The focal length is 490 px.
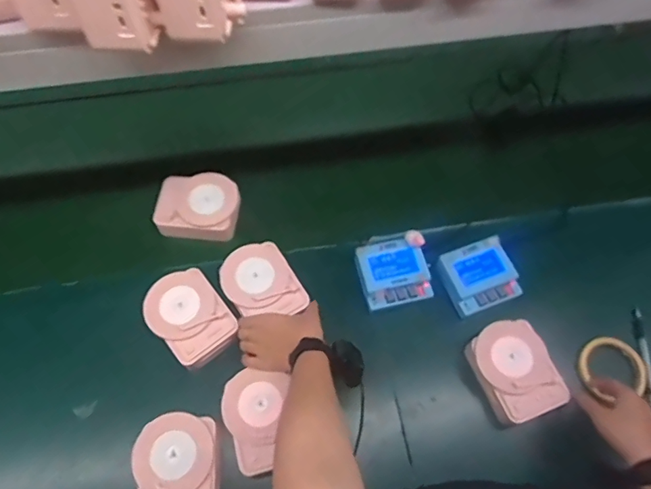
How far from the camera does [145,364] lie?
35.50 inches

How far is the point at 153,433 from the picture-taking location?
635 mm

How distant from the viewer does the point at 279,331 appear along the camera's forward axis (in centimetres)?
66.7

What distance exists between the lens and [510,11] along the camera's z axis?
0.48 meters

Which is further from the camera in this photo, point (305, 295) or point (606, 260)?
point (606, 260)

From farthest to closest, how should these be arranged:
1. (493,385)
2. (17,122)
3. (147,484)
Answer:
1. (17,122)
2. (493,385)
3. (147,484)

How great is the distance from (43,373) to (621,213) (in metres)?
1.02

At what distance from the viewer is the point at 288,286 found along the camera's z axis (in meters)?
0.73

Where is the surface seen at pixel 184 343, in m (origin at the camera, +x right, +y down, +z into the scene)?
(-0.202, 0.141, 0.695)

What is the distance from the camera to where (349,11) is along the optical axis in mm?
434

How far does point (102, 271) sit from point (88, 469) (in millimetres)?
351

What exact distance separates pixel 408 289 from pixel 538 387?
0.22 metres

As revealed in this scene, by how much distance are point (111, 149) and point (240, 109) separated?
0.25 meters

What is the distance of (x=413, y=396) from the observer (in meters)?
0.72

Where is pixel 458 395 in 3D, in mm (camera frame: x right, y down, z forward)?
(202, 228, 736)

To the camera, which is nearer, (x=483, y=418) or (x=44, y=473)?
(x=483, y=418)

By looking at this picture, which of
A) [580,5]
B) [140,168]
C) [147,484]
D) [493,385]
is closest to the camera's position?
[580,5]

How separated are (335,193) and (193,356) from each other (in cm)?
42.7

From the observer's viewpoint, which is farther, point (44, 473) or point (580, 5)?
point (44, 473)

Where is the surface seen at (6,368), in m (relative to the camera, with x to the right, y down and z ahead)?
(-0.518, 0.202, 0.792)

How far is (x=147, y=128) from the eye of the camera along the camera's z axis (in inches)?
34.89

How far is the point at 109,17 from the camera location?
347 mm

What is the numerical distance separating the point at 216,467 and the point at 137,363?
34.8cm
